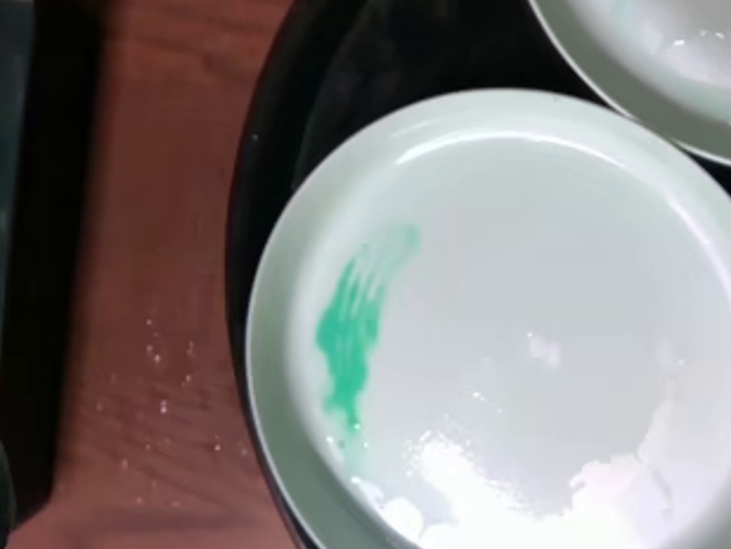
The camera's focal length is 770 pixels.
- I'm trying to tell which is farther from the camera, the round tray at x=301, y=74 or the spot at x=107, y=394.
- The spot at x=107, y=394
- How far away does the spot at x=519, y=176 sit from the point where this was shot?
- 25.9 cm
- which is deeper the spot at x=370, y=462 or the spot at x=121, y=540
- The spot at x=121, y=540
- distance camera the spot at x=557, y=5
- 23.3 cm
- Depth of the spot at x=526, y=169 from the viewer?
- 25.8 cm
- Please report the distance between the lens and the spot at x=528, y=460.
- 26.8 cm
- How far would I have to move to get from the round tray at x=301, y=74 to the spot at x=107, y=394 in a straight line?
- 17.3 cm
